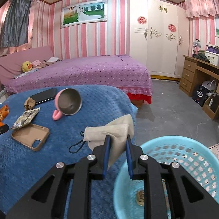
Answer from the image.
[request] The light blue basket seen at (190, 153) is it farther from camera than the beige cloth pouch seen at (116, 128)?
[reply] Yes.
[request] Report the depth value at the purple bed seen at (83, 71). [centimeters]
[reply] Seen from the camera, the purple bed seen at (83, 71) lies at a depth of 96.4 centimeters.
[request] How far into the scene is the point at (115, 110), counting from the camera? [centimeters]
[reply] The point at (115, 110) sits 32.7 centimeters from the camera.
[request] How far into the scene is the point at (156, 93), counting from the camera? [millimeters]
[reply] The point at (156, 93) has a depth from the camera of 1571 millimeters.
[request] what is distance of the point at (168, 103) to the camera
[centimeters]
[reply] The camera is separated from the point at (168, 103) by 130.7 centimeters.
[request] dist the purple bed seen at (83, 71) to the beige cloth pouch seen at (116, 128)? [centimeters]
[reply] The direct distance between the purple bed seen at (83, 71) and the beige cloth pouch seen at (116, 128) works out to 97.9 centimeters.
